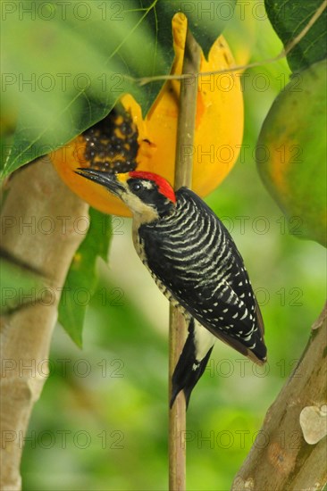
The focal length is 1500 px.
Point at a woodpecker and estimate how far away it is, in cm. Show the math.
Position in the image: (191, 270)
Opposite edges: (139, 171), (255, 362)
Size in pixels = √((255 - 139)² + (362 - 171)²) = 223 px
Physical size ≈ 12.7 cm
Distance = focal length × physical size / size in pixels = 1500 × 12.7 / 223 = 85.4 cm
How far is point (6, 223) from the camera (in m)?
1.148
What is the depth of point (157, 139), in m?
0.928
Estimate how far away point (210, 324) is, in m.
0.873
